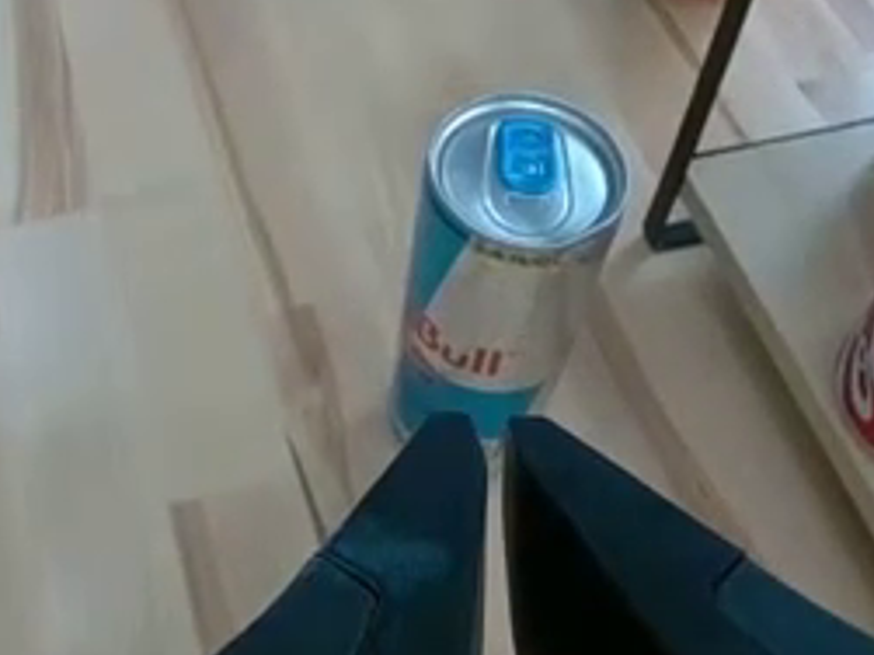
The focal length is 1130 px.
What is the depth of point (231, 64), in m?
0.488
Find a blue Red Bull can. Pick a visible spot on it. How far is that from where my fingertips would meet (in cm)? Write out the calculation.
Where the fingertips would meet: at (514, 471), depth ≈ 10.9 cm
Blue Red Bull can: at (520, 214), depth ≈ 28.2 cm
Forward = object depth - fingertip depth = 28.2 - 10.9 = 17.3 cm
Right of the fingertips ≈ 1.8 cm
Down from the fingertips ≈ -3.4 cm
Distance = √(forward² + right² + down²) = √(17.3² + 1.8² + (-3.4)²) = 17.7 cm
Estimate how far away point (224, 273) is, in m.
0.425
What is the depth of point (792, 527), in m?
0.382
